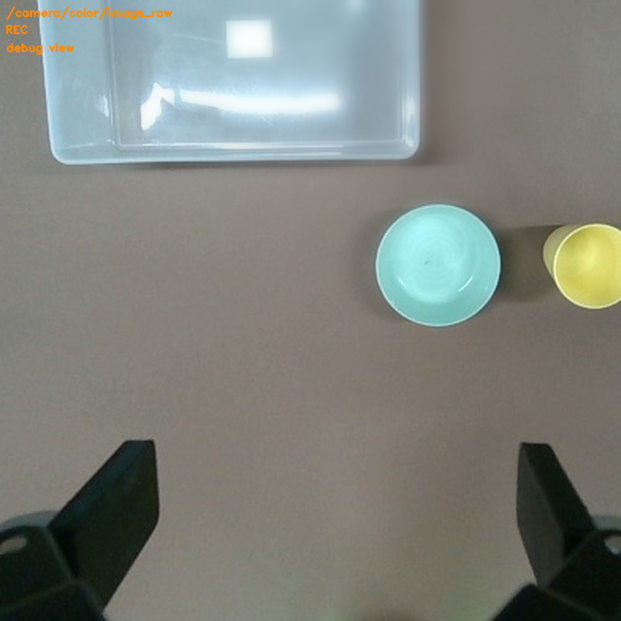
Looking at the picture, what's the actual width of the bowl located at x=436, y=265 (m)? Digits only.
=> 0.122
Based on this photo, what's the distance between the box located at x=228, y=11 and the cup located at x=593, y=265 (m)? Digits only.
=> 0.437
